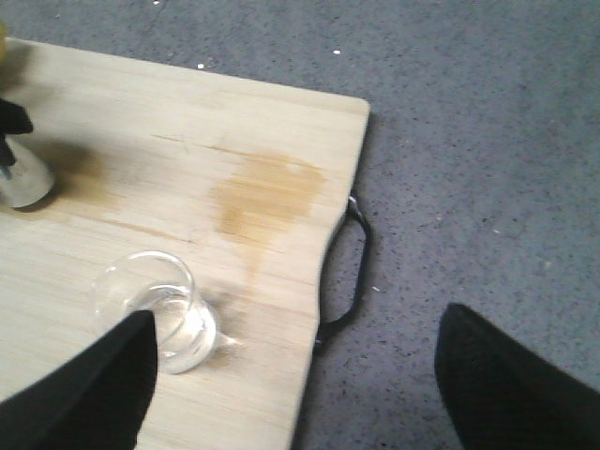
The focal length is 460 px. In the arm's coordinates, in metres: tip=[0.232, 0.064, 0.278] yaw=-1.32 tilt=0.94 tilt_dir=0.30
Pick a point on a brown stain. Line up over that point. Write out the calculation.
Brown stain: at (272, 191)
Spot straight below the gripper: (326, 435)
Gap right in the image ≈ -0.028 m
Gap up in the image ≈ 0.149 m
Image right, in the arm's axes = (cos(yaw), sin(yaw)) = (cos(-1.32), sin(-1.32)) = (0.248, -0.969)
Image up, in the arm's axes = (-sin(yaw), cos(yaw)) = (0.969, 0.248)
Move = gap right · image right + gap up · image up = -0.028 · (0.248, -0.969) + 0.149 · (0.969, 0.248) = (0.137, 0.064) m
Goal = tip + move = (0.232, 0.064) + (0.137, 0.064) = (0.369, 0.128) m
Length of the move = √(0.137² + 0.064²) = 0.151 m
Already lined up (within 0.02 m)? 0.151 ≥ 0.02, so no
